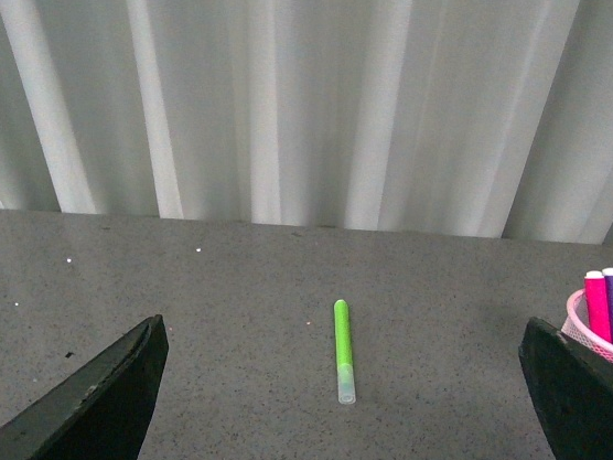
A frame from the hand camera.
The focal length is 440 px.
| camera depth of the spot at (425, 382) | 426 millimeters |
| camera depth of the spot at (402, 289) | 553 millimeters |
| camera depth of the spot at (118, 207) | 706 millimeters |
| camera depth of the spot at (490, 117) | 593 millimeters |
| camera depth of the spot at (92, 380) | 73 millimeters |
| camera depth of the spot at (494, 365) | 450 millimeters |
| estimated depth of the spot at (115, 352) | 81 millimeters |
